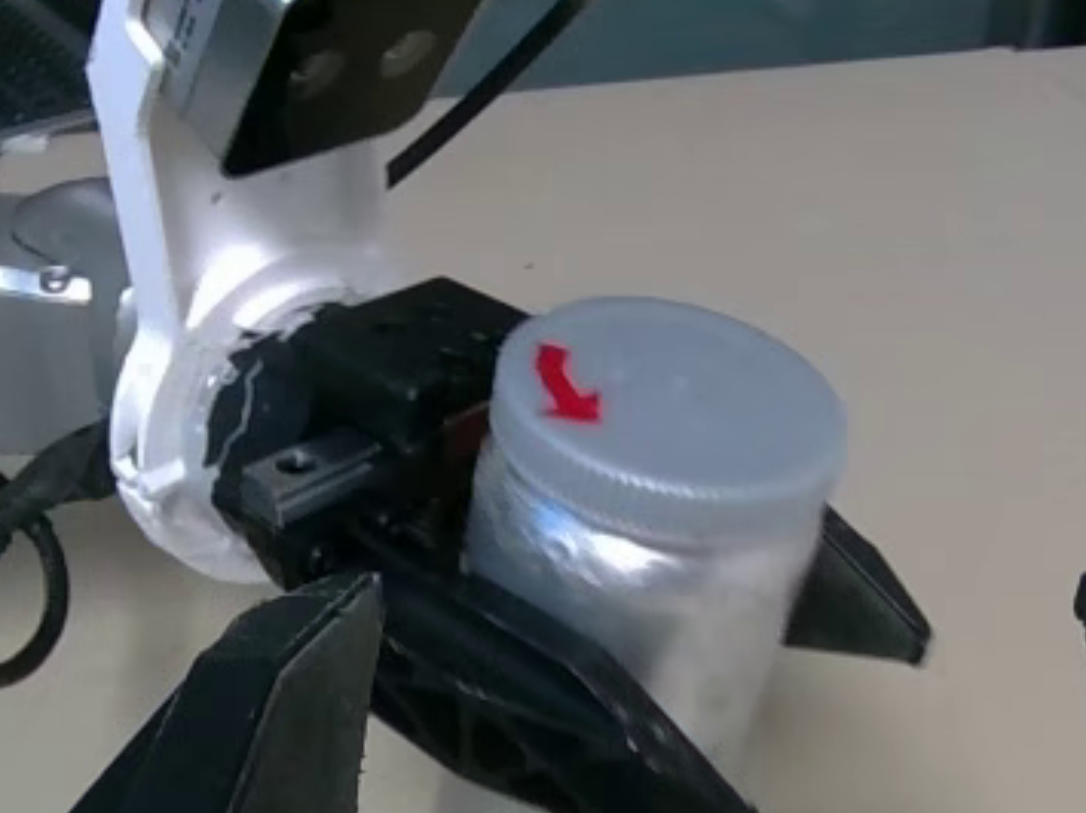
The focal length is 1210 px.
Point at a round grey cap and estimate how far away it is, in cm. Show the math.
Pixel: (647, 411)
Edges: (493, 385), (841, 454)
Span in pixels = √((841 − 493)² + (454 − 385)²) = 355 px
True span ≈ 5.1 cm
Distance = focal length × true span / span in pixels = 1210 × 5.1 / 355 = 17.4 cm
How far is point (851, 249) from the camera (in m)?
0.575
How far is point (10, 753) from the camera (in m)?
0.303
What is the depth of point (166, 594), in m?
0.354
